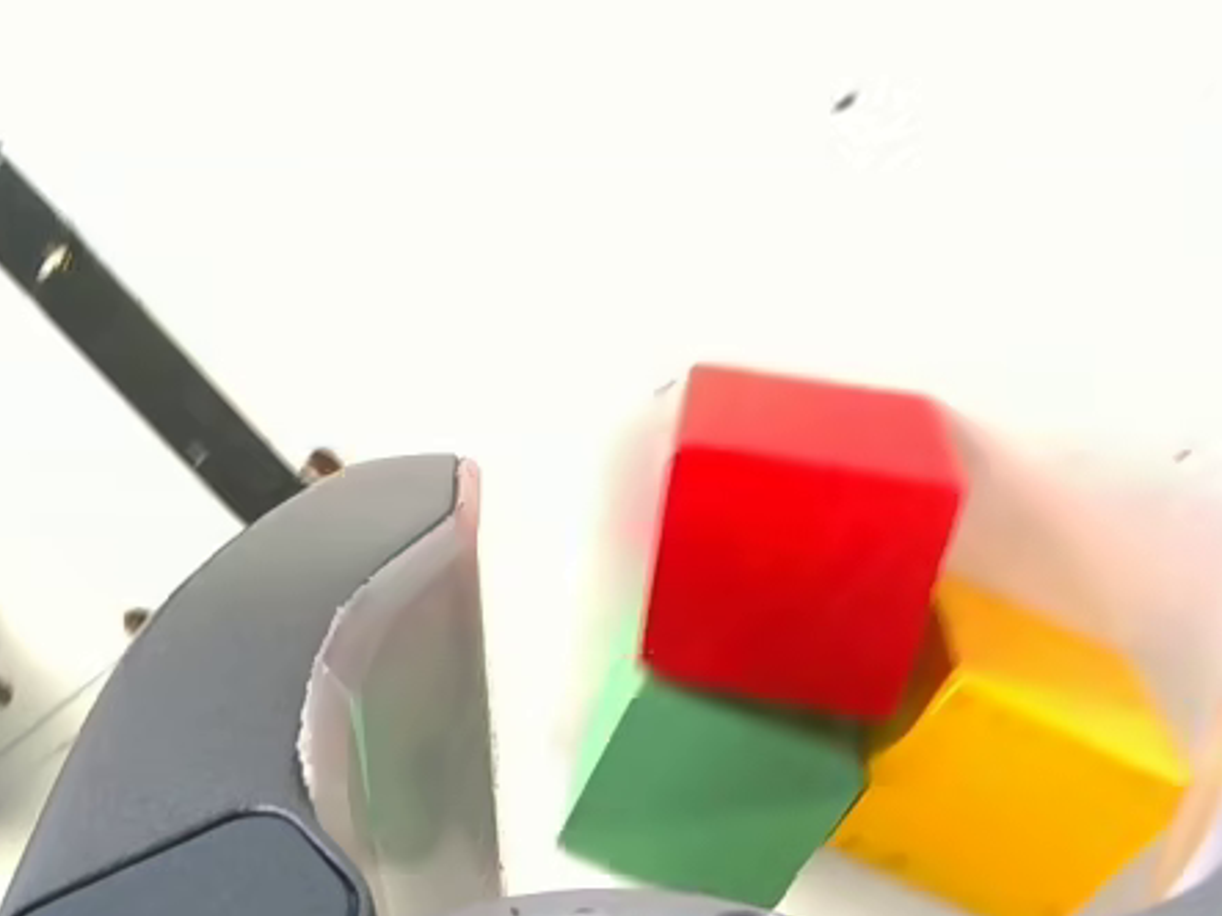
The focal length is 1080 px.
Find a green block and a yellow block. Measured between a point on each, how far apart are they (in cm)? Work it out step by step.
Green block: pixel (713, 787), depth ~ 17.9 cm
Yellow block: pixel (1016, 760), depth ~ 16.6 cm
Offset in the image plane ~ 4.5 cm
Depth offset = 17.9 - 16.6 = 1.3 cm
Total distance = sqrt(offset in the image plane**2 + depth offset**2) = sqrt(4.5**2 + 1.3**2) = 4.7 cm
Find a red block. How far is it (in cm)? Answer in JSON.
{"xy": [801, 536], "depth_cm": 15.4}
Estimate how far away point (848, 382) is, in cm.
18.2
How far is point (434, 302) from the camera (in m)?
0.193
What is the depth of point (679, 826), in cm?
18.4
